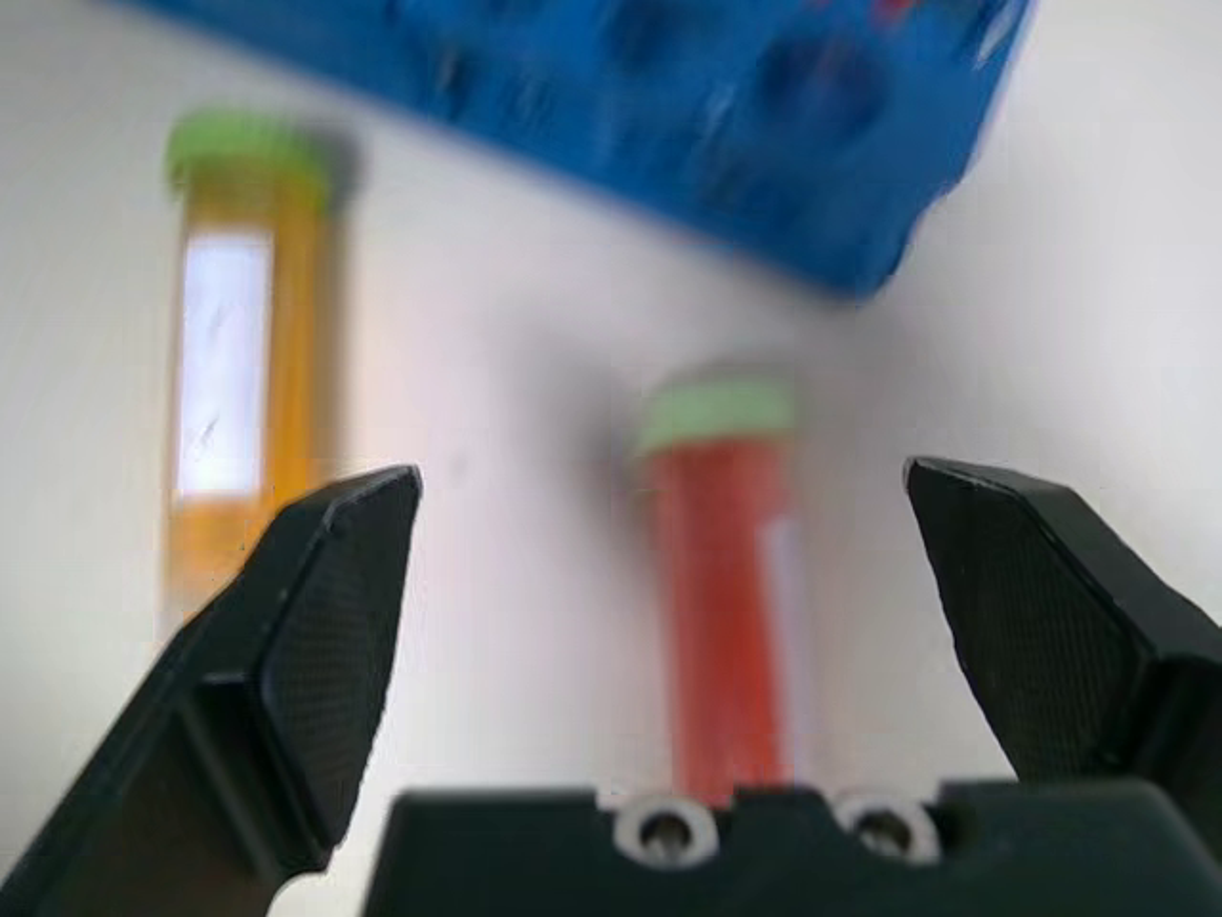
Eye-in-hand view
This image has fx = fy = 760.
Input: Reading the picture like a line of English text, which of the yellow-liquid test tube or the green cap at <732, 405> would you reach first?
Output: the yellow-liquid test tube
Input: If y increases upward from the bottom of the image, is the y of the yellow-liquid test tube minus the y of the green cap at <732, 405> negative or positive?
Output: positive
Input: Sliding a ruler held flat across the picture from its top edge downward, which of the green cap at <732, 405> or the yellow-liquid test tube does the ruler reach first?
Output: the yellow-liquid test tube
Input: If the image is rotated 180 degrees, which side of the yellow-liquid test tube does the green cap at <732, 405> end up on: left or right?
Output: left
